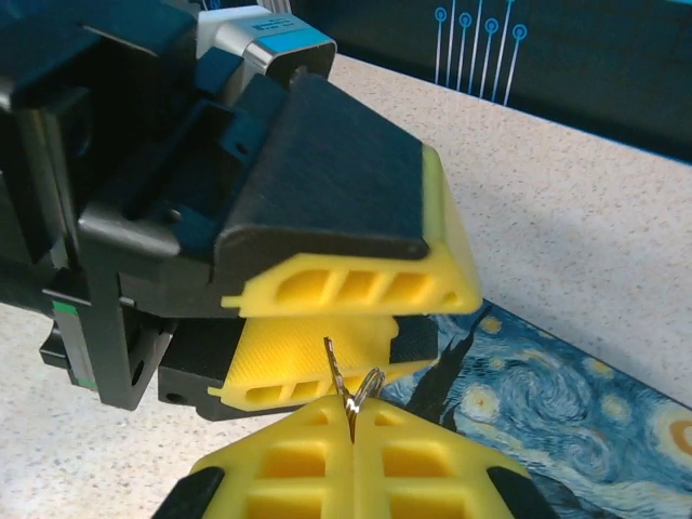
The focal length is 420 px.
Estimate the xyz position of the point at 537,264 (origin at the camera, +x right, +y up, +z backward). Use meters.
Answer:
(0.181, 0.000, -0.402)

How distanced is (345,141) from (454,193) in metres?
0.41

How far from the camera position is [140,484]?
324mm

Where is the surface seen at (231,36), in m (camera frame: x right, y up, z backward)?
(-0.039, 0.076, -0.141)

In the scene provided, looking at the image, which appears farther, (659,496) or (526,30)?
(526,30)

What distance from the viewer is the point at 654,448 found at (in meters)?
0.23

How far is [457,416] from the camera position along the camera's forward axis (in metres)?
0.26

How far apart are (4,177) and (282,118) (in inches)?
1.94

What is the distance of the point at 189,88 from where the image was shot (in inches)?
3.47

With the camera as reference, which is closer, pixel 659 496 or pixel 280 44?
pixel 280 44

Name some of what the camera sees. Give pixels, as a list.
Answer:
- key [338, 380]

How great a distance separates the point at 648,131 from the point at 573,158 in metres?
0.09

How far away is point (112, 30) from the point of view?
6.8 centimetres

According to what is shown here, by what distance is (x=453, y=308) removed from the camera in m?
0.10

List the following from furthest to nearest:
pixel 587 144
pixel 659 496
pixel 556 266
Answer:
pixel 587 144 → pixel 556 266 → pixel 659 496

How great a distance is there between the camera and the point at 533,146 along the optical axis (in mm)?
503

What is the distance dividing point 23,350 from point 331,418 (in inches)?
18.22

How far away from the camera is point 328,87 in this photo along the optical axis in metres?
0.10
